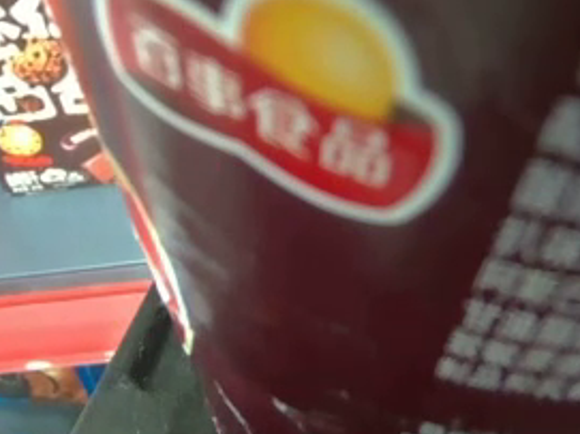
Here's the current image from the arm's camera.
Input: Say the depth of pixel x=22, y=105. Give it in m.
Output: 0.324 meters
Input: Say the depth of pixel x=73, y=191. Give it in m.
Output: 0.368 meters
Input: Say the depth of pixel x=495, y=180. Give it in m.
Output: 0.033 meters
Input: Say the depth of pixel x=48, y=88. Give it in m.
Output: 0.317 meters
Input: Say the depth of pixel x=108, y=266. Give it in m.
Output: 0.337 meters
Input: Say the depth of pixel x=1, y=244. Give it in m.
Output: 0.350 meters
